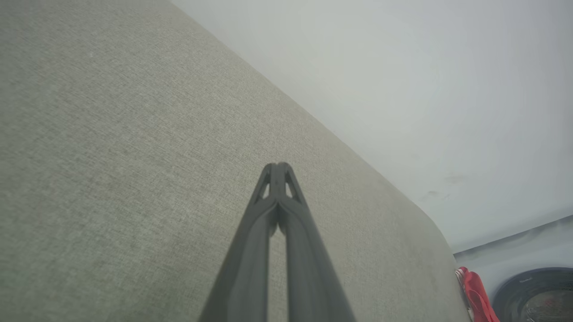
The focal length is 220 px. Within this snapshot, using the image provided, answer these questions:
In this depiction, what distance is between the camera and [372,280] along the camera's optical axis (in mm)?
273

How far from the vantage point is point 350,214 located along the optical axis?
0.32m

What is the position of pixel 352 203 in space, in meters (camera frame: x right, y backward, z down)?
(0.106, -0.344, 0.081)

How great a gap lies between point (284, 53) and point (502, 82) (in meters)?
0.60

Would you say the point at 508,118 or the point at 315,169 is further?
the point at 508,118

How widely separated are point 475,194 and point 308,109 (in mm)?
735

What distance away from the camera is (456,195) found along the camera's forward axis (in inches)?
32.53

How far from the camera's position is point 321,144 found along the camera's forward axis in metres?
0.40

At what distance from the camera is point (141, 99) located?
209mm

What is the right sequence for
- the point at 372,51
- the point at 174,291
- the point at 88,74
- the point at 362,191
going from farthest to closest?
the point at 372,51
the point at 362,191
the point at 88,74
the point at 174,291

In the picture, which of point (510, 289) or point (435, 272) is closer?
point (435, 272)

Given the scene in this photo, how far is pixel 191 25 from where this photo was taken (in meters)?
0.37

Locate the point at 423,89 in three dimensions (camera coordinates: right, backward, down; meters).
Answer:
(0.386, -0.603, -0.176)

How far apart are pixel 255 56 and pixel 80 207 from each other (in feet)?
1.80

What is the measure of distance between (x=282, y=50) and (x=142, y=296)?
57.9cm

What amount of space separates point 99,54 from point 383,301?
16.44 inches

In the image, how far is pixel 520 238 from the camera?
92.9cm

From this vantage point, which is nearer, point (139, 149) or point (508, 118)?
point (139, 149)

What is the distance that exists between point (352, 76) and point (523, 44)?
1.398 feet

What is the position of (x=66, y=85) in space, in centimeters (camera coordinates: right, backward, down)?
(-17.7, -17.0, -5.4)

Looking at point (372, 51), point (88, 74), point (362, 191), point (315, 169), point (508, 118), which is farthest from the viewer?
point (508, 118)

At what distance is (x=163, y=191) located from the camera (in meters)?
0.17

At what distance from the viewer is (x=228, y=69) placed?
353 mm
